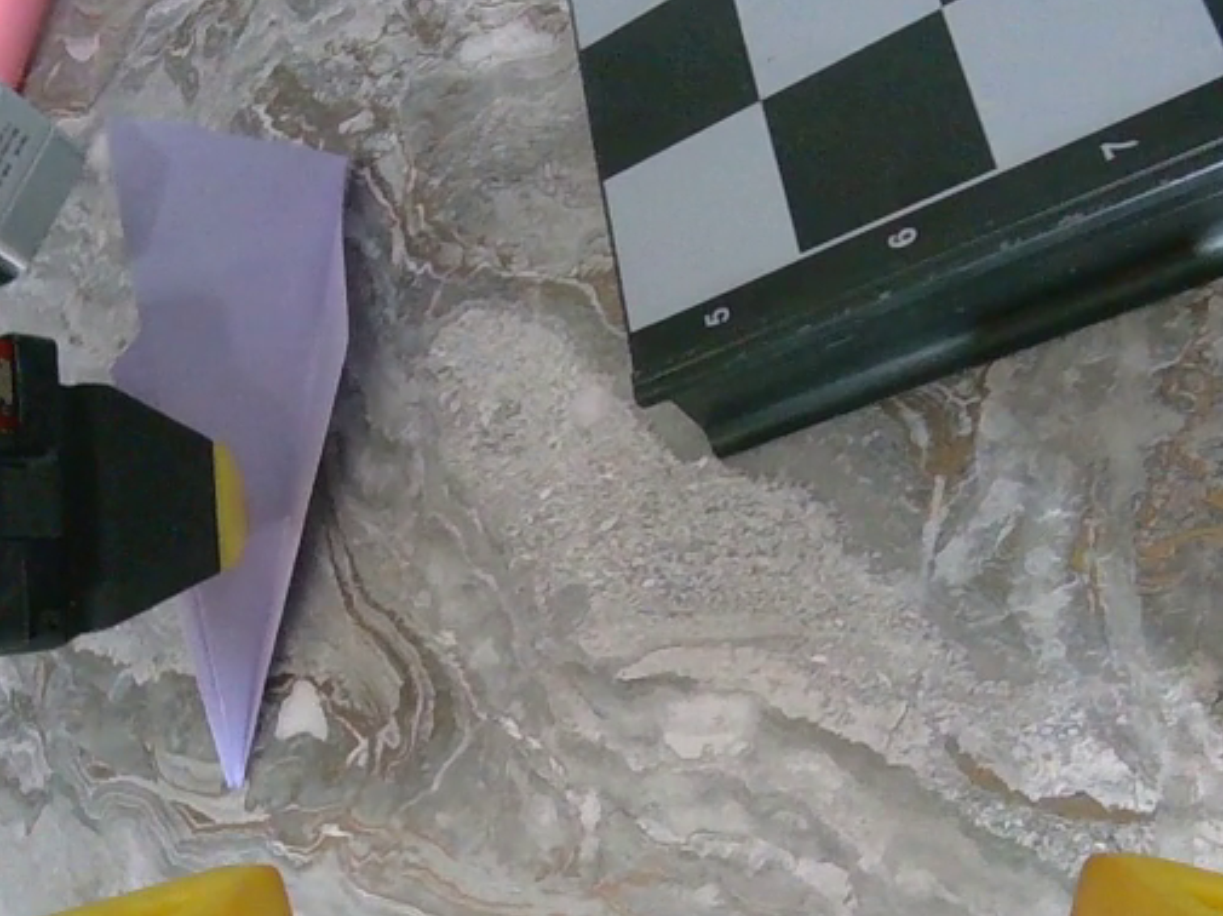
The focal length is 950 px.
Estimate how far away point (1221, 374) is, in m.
0.187
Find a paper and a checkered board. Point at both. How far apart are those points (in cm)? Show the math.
Paper: at (231, 221), depth ≈ 31.1 cm
Checkered board: at (812, 134), depth ≈ 19.4 cm
Gap in the image plane ≈ 17.6 cm
Depth gap = 31.1 - 19.4 = 11.7 cm
Total distance = sqrt(gap in the image plane^2 + depth gap^2) = sqrt(17.6^2 + 11.7^2) = 21.1 cm
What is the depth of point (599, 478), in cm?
25.0
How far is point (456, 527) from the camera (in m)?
0.269
